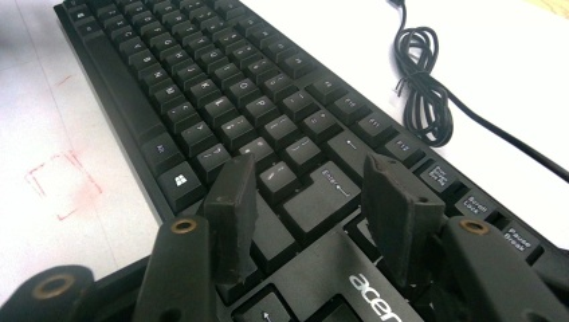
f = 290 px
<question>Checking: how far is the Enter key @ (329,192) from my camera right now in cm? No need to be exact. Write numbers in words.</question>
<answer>thirteen centimetres</answer>
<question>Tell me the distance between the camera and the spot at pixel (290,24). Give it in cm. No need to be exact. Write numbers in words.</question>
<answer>twenty-five centimetres</answer>
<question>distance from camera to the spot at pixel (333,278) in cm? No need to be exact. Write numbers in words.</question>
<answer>twelve centimetres</answer>
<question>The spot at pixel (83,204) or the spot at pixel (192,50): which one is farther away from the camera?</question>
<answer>the spot at pixel (192,50)</answer>
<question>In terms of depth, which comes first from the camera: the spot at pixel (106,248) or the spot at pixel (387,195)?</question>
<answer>the spot at pixel (387,195)</answer>
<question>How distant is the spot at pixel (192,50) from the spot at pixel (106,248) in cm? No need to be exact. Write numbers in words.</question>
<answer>thirteen centimetres</answer>
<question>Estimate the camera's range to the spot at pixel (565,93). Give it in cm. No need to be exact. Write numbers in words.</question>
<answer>twenty centimetres</answer>
